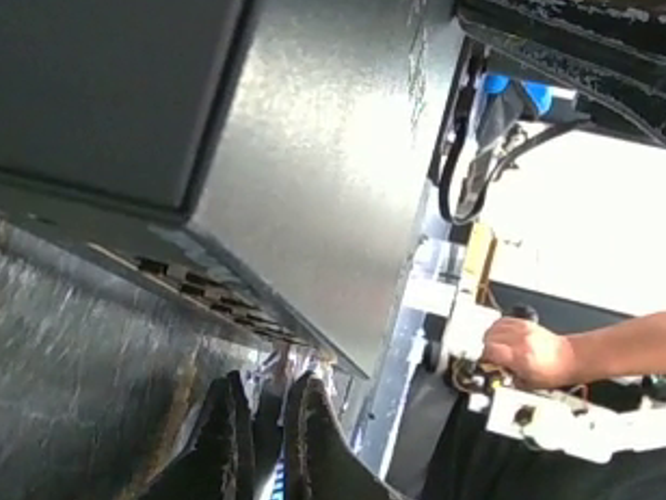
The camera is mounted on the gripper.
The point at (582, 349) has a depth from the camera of 1126 mm.
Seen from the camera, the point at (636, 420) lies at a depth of 1092 mm.
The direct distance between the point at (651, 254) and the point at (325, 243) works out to 4612 mm.
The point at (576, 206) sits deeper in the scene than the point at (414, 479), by 3684 mm.
